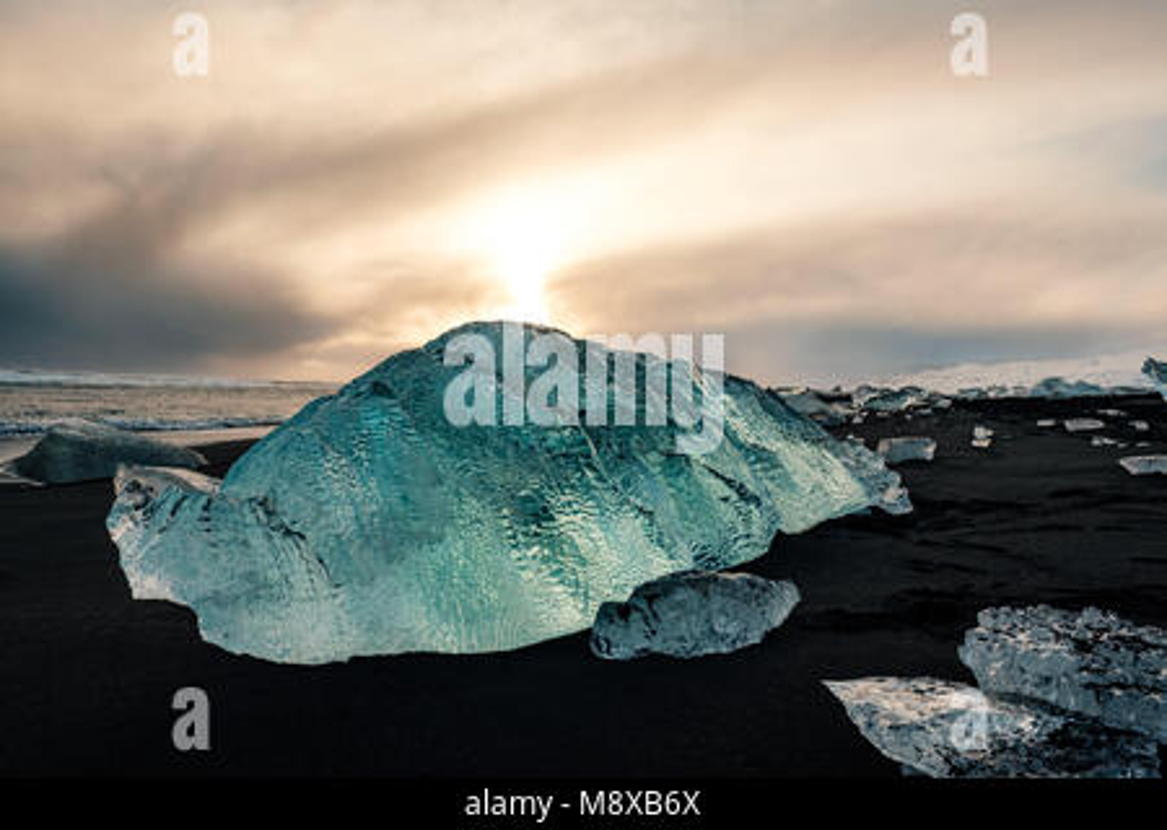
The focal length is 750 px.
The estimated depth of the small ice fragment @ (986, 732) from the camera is 1.18 m.
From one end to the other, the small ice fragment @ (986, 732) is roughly 0.53 m.
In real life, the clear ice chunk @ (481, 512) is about 1.71 m long.
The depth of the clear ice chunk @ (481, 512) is 1.67 m.
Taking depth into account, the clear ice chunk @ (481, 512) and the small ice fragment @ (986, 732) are 1.03 m apart.
